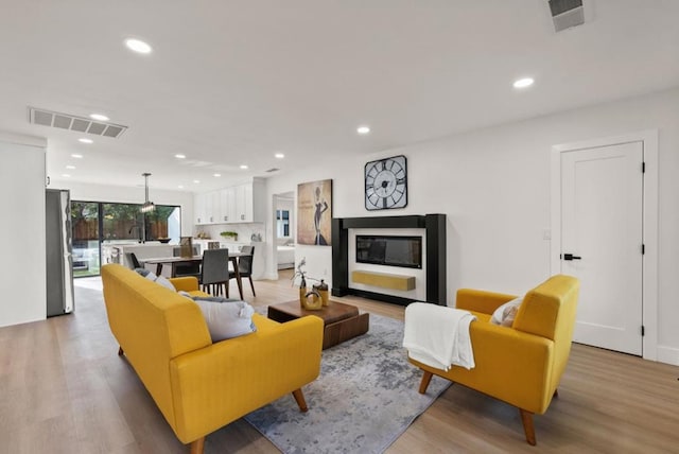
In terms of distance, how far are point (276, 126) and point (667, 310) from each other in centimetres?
429

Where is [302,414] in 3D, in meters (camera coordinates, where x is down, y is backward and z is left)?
(1.22, -2.02, 0.24)

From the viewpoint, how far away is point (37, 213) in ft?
13.3

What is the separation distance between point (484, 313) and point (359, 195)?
298 cm

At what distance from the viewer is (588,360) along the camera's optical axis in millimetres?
2857

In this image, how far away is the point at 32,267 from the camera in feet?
13.3

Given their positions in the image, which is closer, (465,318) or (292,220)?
(465,318)

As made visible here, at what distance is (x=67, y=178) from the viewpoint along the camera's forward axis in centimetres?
712

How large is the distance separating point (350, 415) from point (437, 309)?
89cm

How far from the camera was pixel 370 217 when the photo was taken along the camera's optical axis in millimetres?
4891

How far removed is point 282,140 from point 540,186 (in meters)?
3.21

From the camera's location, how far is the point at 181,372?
4.57 feet

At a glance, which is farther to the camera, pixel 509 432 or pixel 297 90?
pixel 297 90

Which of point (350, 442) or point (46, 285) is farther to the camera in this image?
point (46, 285)

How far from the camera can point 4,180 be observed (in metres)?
3.84

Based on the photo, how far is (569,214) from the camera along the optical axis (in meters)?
3.25

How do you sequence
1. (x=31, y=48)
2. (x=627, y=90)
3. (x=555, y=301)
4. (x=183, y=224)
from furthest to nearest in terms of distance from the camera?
(x=183, y=224)
(x=627, y=90)
(x=31, y=48)
(x=555, y=301)

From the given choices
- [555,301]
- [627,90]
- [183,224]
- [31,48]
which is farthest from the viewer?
[183,224]

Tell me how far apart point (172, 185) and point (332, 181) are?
495 centimetres

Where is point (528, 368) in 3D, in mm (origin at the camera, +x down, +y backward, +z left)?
(769, -1685, -1028)

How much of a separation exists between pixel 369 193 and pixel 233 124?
2.34 meters

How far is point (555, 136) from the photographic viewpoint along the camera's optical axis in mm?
3322

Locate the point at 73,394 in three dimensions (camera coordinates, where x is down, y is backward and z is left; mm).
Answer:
(1238, -2299, 1969)
